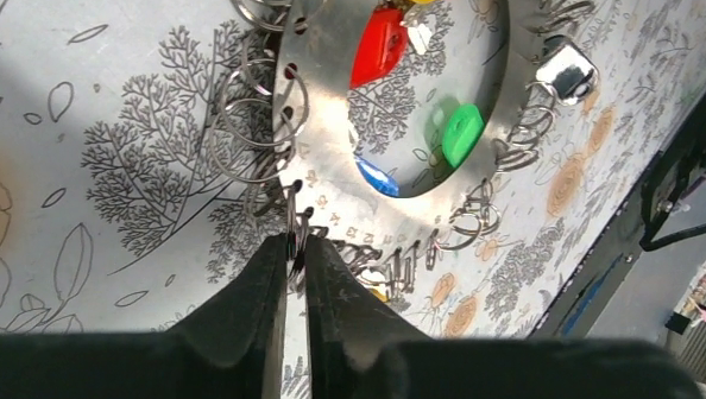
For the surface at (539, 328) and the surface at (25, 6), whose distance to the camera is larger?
The surface at (539, 328).
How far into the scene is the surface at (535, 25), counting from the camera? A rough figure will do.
21 cm.
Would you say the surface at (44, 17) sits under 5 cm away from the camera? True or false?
False.
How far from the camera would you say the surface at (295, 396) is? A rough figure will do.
21 cm.
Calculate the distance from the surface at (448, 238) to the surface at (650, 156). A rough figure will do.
27 cm.
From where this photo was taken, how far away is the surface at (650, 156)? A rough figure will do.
42 cm.
